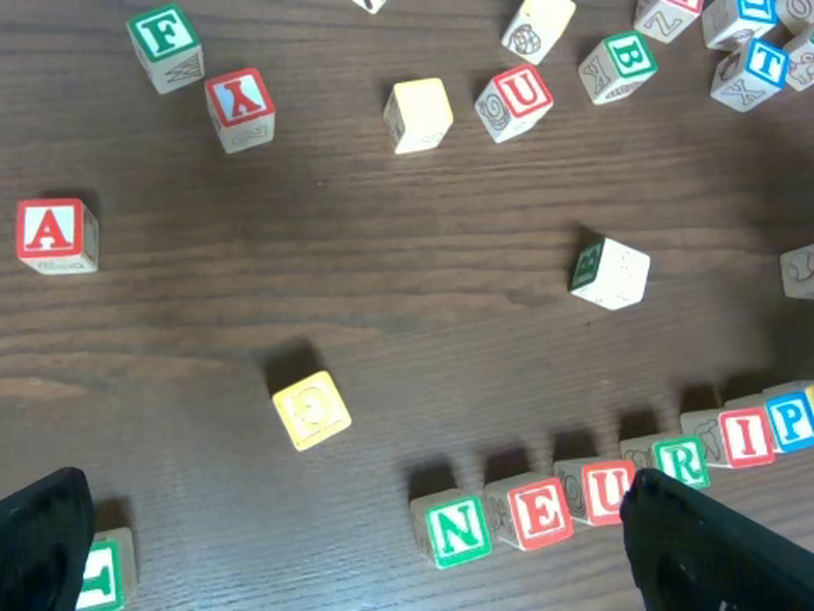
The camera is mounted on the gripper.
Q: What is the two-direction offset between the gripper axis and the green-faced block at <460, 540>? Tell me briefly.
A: Shift 2.1 in to the right and 5.9 in down.
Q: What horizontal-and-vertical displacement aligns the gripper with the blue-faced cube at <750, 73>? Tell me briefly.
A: Jog 10.4 in to the right and 2.0 in up.
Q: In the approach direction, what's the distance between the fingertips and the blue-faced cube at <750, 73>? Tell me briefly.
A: 12.7 in in the pointing direction.
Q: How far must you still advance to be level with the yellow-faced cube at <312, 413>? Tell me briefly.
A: Roughly 5.9 in.
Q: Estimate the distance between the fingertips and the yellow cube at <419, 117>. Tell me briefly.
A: I estimate 10.3 in.
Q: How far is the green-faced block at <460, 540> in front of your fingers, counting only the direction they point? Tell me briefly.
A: 4.8 in or so.
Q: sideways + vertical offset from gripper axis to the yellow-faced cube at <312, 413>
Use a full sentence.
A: Move the gripper 0.8 in to the left and 3.7 in down.
